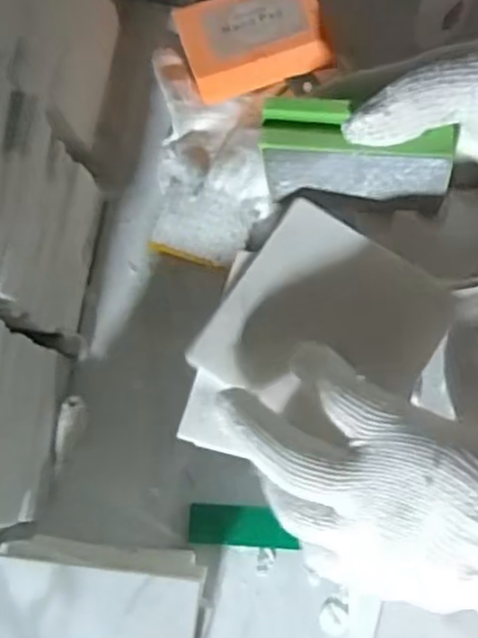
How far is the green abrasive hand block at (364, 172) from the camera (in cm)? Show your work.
Endpoints: (258, 142), (457, 141)
Real size ≈ 9.9 cm
Size in pixels = √((457 − 258)² + (142 − 141)²) = 199 px
Focal length ≈ 720 px
Depth = focal length × real size / size in pixels = 720 × 9.9 / 199 = 35.8 cm
